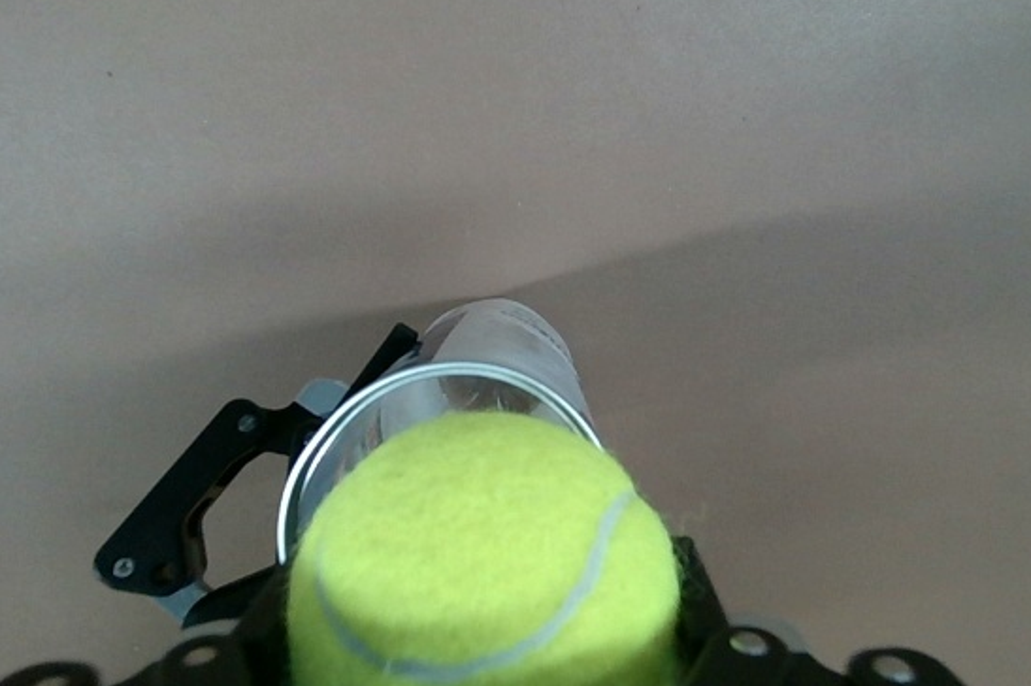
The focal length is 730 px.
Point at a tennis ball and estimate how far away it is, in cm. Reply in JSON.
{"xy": [483, 587], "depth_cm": 10.5}
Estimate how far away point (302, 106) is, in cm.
34.0
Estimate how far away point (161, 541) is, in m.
0.228
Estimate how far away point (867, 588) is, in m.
0.403
